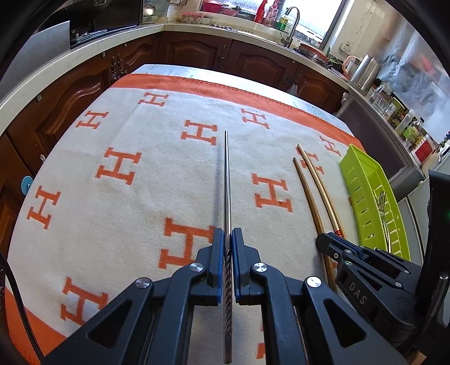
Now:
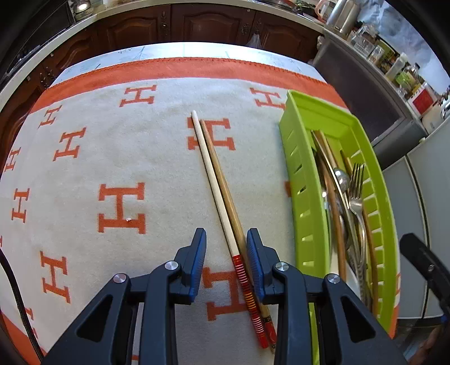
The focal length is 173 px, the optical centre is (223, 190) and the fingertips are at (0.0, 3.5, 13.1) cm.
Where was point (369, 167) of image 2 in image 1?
[388, 199]
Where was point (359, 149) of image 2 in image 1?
[381, 184]
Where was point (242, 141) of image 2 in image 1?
[326, 170]
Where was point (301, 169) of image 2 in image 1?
[363, 200]
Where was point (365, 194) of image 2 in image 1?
[387, 220]
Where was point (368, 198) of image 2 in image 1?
[389, 222]
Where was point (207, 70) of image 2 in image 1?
[293, 116]
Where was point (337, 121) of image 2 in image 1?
[369, 166]
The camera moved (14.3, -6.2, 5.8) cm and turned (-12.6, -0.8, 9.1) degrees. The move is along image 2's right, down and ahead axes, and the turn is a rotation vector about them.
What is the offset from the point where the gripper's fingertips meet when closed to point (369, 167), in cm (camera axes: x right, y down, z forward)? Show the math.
Same point in image 1: (388, 199)
Lens distortion: too large to triangulate
Depth by eye ~ 15.4 cm
Right of the camera ~ 17.7 cm
Down from the camera ~ -2.8 cm
Offset = (right, down, depth) - fingertips = (17.7, -2.8, 15.4) - (0.0, 3.5, 13.1) = (17.7, -6.3, 2.3) cm
Between the fingers? no
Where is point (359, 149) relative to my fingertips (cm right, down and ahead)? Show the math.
Same point in image 1: (381, 184)
Lens distortion: too large to triangulate
Depth by eye ~ 16.9 cm
Right of the camera ~ 17.6 cm
Down from the camera ~ -5.3 cm
Offset = (right, down, depth) - fingertips = (17.6, -5.3, 16.9) - (0.0, 3.5, 13.1) = (17.6, -8.8, 3.8) cm
Between the fingers? no
